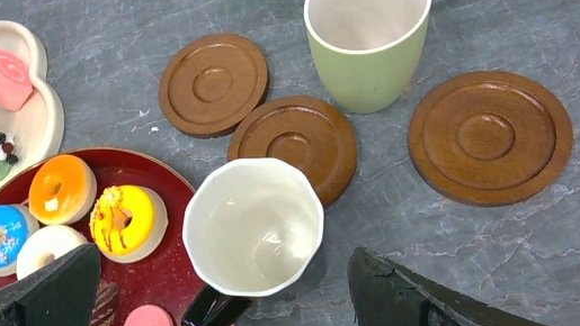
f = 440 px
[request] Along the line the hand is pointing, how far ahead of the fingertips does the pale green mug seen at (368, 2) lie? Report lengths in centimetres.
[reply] 24.5 centimetres
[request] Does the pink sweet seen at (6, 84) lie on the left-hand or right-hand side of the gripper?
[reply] Left
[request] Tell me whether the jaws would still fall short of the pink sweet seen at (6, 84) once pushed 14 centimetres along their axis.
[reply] Yes
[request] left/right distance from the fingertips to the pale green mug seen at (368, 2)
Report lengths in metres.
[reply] Right by 0.112 metres
